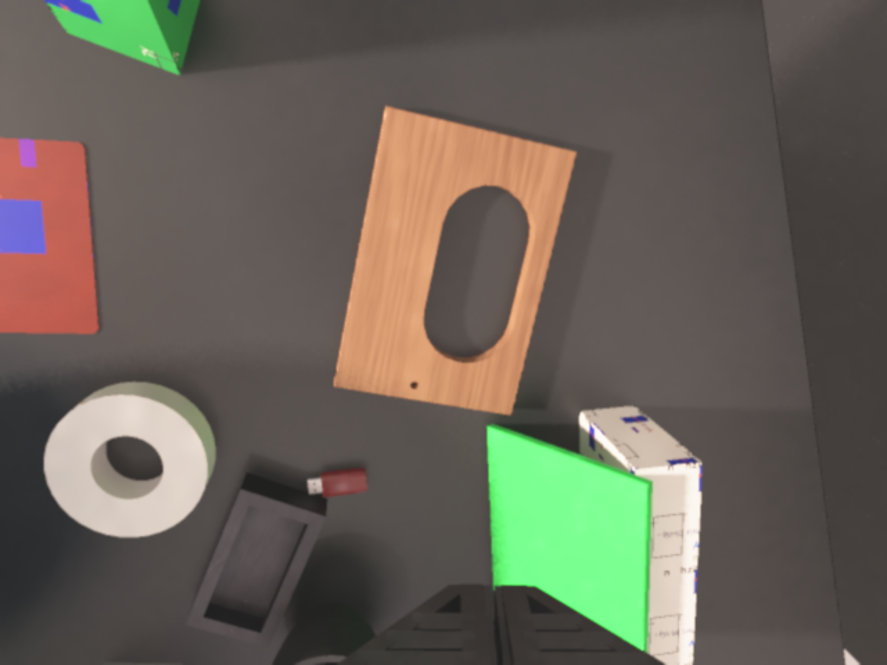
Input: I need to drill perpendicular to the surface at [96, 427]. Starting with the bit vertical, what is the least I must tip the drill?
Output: 0°
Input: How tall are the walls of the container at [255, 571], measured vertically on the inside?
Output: 1.2cm
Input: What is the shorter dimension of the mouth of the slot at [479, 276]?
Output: 4.5cm
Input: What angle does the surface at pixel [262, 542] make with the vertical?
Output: 90°
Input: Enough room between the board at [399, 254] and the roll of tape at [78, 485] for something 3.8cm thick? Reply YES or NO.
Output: YES
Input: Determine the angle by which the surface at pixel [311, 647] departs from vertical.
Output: 4°
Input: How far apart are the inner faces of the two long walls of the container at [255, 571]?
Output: 3.0cm
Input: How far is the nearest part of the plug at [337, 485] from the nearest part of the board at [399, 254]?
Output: 4.3cm
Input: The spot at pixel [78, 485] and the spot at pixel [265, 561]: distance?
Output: 9.7cm
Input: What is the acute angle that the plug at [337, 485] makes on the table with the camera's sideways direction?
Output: 4°
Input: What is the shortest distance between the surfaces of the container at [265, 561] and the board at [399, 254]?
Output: 6.1cm
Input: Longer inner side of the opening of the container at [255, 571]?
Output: 6.5cm
